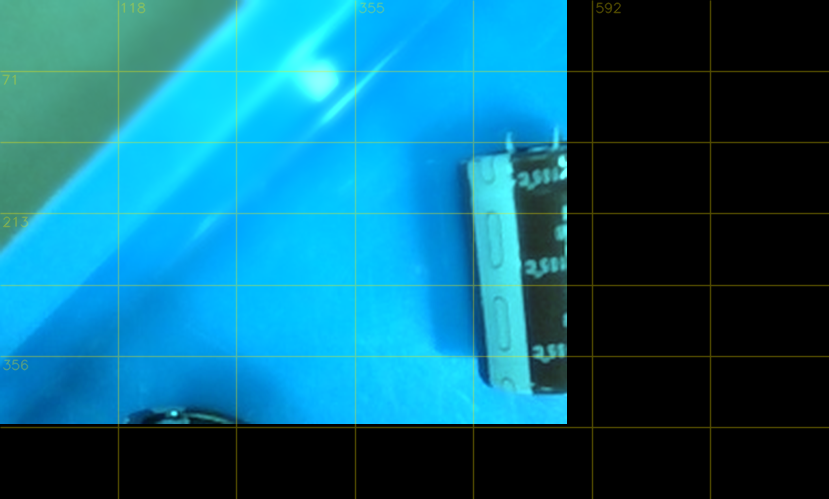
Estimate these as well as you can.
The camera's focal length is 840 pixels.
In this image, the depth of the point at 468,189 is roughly 17 cm.
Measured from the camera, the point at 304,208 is 18 cm away.
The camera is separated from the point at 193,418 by 18 cm.
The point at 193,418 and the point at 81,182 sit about 6 cm from each other.
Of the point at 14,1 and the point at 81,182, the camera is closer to the point at 81,182.
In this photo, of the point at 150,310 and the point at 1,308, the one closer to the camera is the point at 1,308.
